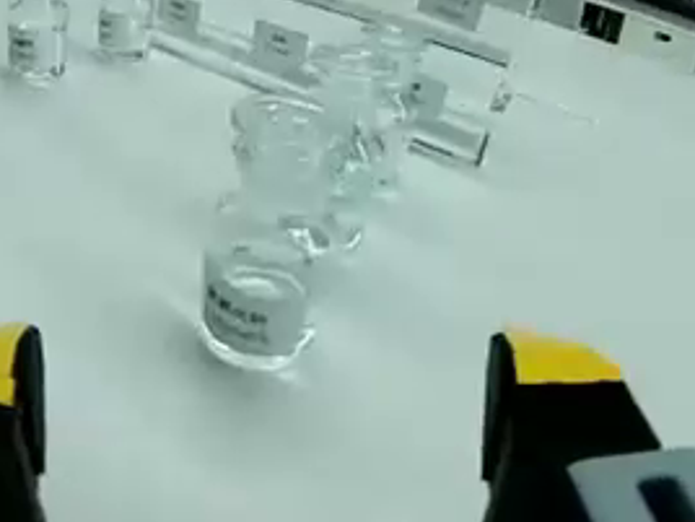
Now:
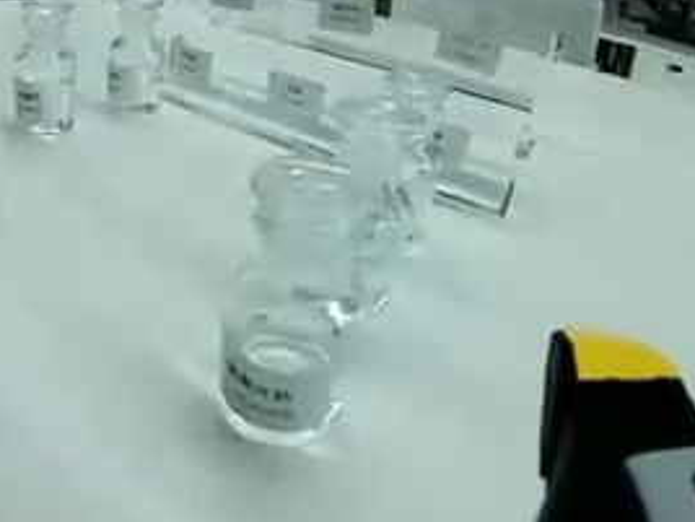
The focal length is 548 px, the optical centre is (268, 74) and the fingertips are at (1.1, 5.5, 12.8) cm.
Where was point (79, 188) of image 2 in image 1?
[70, 131]
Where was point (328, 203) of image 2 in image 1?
[302, 135]
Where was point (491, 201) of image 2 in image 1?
[466, 151]
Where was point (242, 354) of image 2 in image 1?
[222, 279]
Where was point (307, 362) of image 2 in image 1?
[281, 291]
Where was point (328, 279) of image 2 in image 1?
[302, 209]
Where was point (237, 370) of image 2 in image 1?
[216, 293]
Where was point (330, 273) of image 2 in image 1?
[305, 204]
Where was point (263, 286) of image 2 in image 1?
[242, 218]
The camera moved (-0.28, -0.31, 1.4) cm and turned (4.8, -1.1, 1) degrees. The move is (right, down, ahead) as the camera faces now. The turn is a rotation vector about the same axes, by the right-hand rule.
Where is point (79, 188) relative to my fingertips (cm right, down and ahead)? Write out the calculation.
Match in image 1: (70, 131)
Lens distortion: small
Corrected for the turn = (70, 131) rotated by (-4.8, 1.1, -1) degrees = (81, 181)
Disparity in y = 181 − 188 = -7 px, too small to triangulate
Depth by eye ≈ 30.3 cm
Right of the camera ≈ -11.1 cm
Down from the camera ≈ 6.7 cm
Offset = (right, down, depth) − fingertips = (-11.1, 6.7, 30.3) − (1.1, 5.5, 12.8) = (-12.2, 1.2, 17.5) cm
Between the fingers? no
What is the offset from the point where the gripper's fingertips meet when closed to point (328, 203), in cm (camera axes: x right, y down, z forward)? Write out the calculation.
Match in image 1: (302, 135)
Lens distortion: small
Corrected for the turn = (302, 135) rotated by (-4.8, 1.1, -1) degrees = (315, 181)
Disparity in y = 181 − 203 = -22 px
Pixels from centre = 181 − 74 = 107 px
Depth = (focal length × move down − pixels from centre × move ahead) / disparity = (548 × (-0.31) − 107 × 1.4) / (-22) = (-169.88 − 149.8) / (-22) = -319.68 / (-22) = 14.5 cm
Right of the camera = (x − centre x) × depth / focal length = (328 − 268) × 14.5 / 548 = 1.6 cm
Down from the camera = (y − centre y) × depth / focal length = (203 − 74) × 14.5 / 548 = 3.4 cm
Offset = (right, down, depth) − fingertips = (1.6, 3.4, 14.5) − (1.1, 5.5, 12.8) = (0.5, -2.1, 1.7) cm
Between the fingers? no
